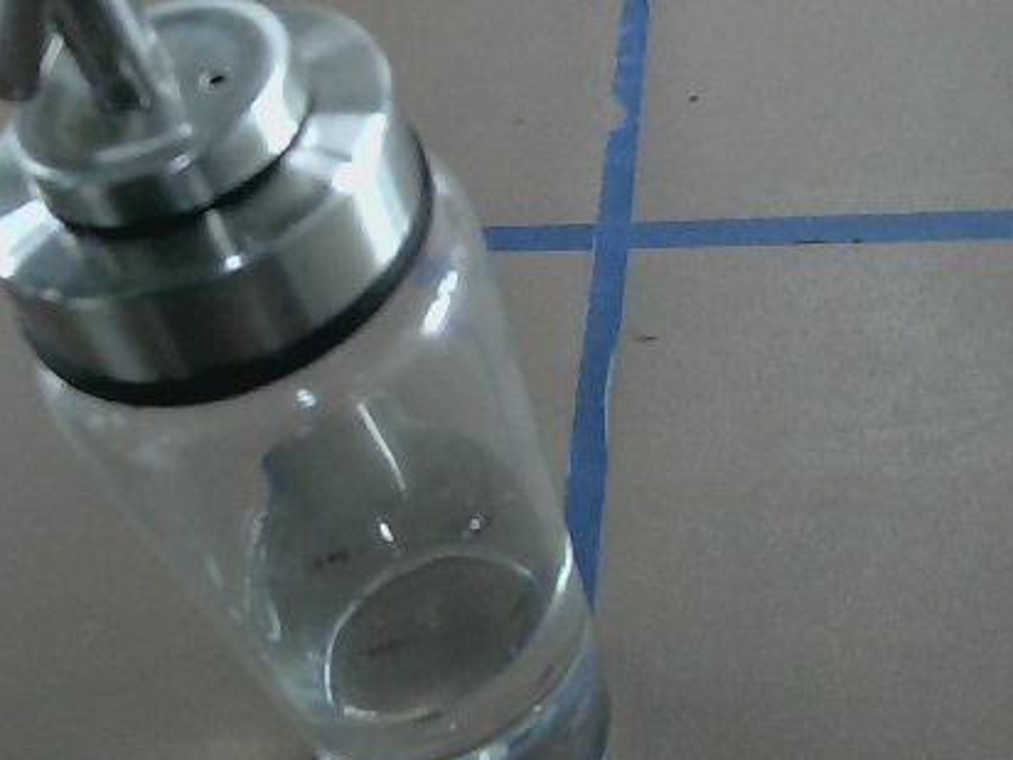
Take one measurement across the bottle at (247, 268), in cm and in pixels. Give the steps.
Physical size ≈ 5.3 cm
Edge pixels: (38, 363), (451, 177)
Size in pixels = √((451 - 38)² + (363 - 177)²) = 453 px
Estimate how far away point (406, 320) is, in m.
0.13
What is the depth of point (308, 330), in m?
0.12
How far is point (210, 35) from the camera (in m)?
0.12
